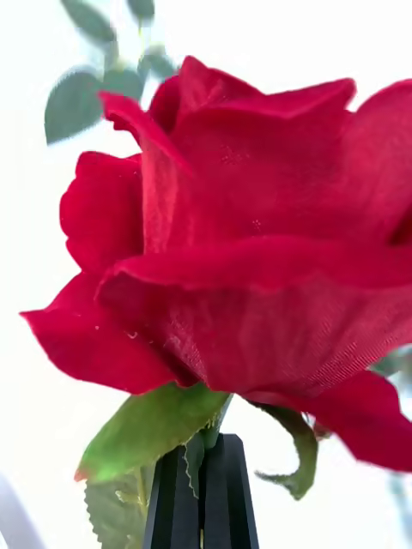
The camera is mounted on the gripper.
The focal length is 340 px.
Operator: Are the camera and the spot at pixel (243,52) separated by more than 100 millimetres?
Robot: yes
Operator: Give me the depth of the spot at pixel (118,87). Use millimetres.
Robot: ~280 millimetres
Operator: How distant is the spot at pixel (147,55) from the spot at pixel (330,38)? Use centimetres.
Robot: ~16.9 centimetres
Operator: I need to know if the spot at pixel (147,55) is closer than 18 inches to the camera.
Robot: yes
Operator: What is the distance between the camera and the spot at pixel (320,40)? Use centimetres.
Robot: ~30.7 centimetres
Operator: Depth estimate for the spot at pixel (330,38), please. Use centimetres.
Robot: ~30.8 centimetres
